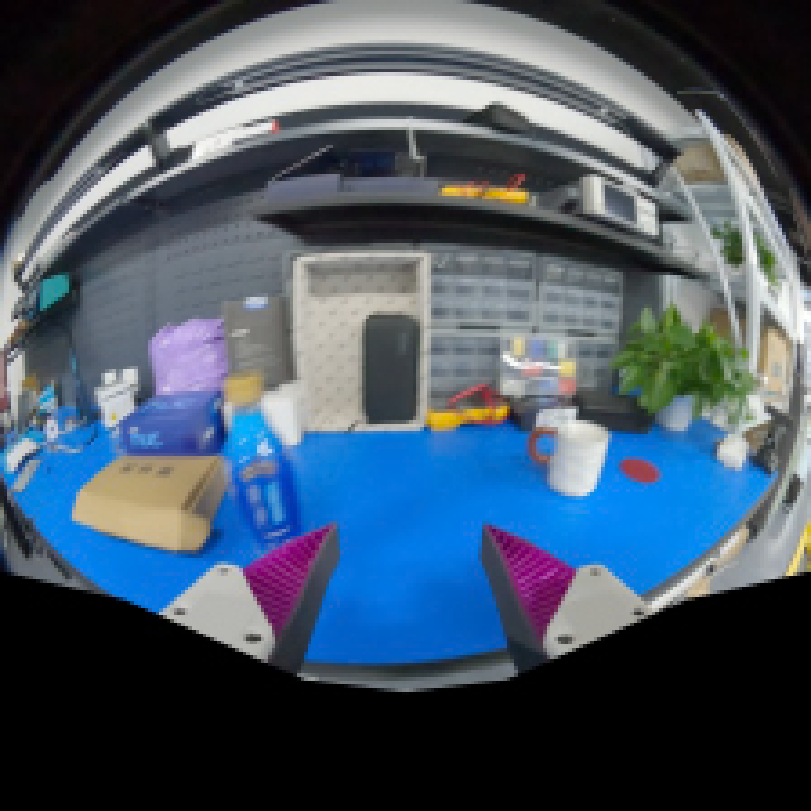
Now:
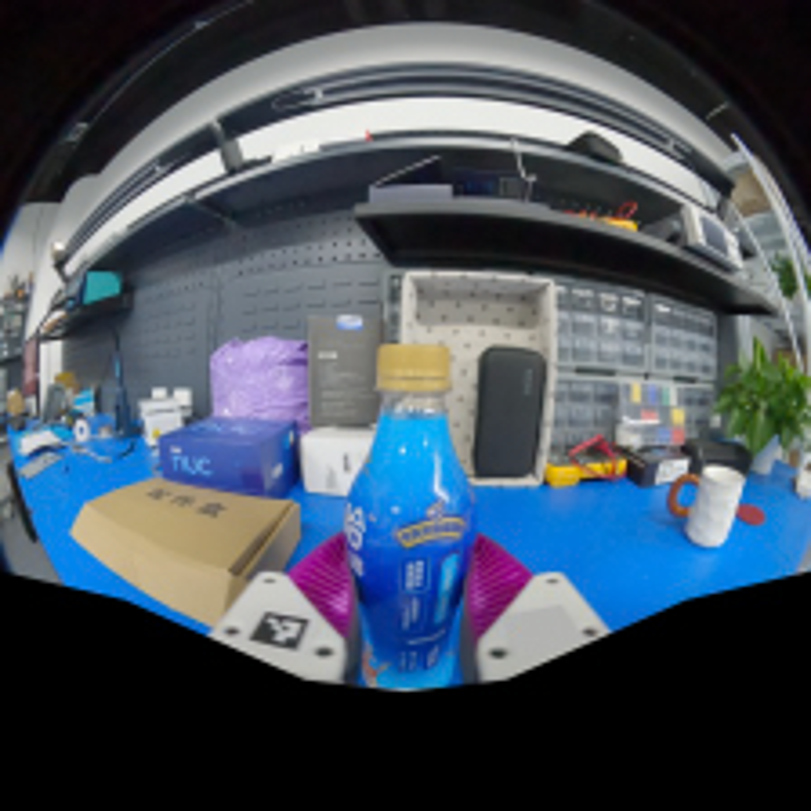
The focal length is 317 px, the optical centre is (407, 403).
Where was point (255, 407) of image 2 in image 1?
[188, 381]
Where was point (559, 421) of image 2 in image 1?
[443, 372]
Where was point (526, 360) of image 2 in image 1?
[401, 325]
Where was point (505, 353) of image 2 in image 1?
[382, 320]
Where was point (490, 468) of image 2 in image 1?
[379, 415]
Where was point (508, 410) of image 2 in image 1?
[388, 368]
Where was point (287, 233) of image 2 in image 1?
[208, 216]
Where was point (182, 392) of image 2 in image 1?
[129, 372]
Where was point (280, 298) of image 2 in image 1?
[204, 277]
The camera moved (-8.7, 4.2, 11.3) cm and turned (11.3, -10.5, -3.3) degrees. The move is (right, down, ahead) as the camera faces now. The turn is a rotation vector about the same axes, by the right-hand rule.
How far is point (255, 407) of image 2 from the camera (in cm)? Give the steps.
Match in image 1: (188, 381)
Lens distortion: too large to triangulate
Depth ≈ 54.0 cm
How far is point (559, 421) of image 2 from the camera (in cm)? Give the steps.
Match in image 1: (443, 372)
Lens distortion: too large to triangulate
Depth ≈ 57.6 cm
